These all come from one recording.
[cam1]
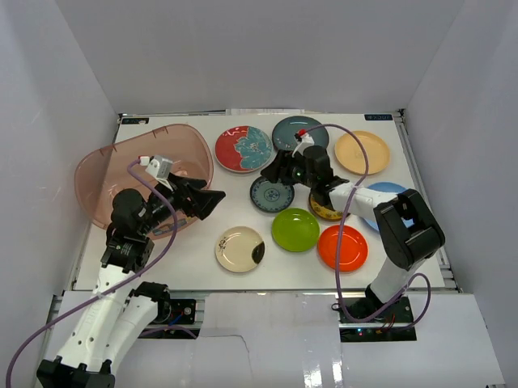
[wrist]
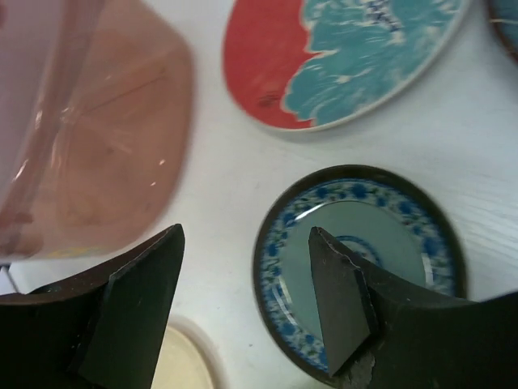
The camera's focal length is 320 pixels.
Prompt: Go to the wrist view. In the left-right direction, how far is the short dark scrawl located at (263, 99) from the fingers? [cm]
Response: right: 0.9

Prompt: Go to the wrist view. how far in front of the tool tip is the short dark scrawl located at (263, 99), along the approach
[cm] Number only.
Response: 16.7

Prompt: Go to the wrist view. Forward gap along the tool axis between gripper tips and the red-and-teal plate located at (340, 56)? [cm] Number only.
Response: 16.9

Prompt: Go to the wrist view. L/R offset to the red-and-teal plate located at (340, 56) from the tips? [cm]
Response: right: 7.1

